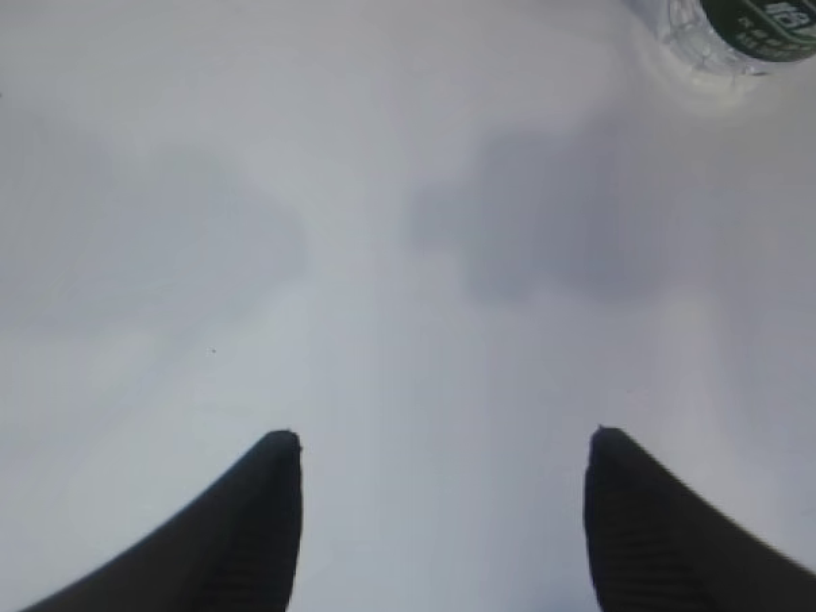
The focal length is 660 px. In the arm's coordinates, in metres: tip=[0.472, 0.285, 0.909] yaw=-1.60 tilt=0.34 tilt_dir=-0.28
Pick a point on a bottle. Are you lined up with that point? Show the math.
Bottle: at (724, 37)
Going straight down, the gripper lands at: (409, 371)
Error right in the image ~ 0.105 m
Error up in the image ~ 0.118 m
Image right, in the arm's axes = (cos(yaw), sin(yaw)) = (cos(-1.60), sin(-1.60)) = (-0.029, -1.000)
Image up, in the arm's axes = (-sin(yaw), cos(yaw)) = (1.000, -0.029)
Move = error right * image right + error up * image up = 0.105 * (-0.029, -1.000) + 0.118 * (1.000, -0.029) = (0.115, -0.108) m
New position = tip + move = (0.472, 0.285) + (0.115, -0.108) = (0.587, 0.177) m
Length of the move = sqrt(0.115**2 + (-0.108)**2) = 0.158 m
Lined up (within 0.02 m)? 0.158 >= 0.02, so no
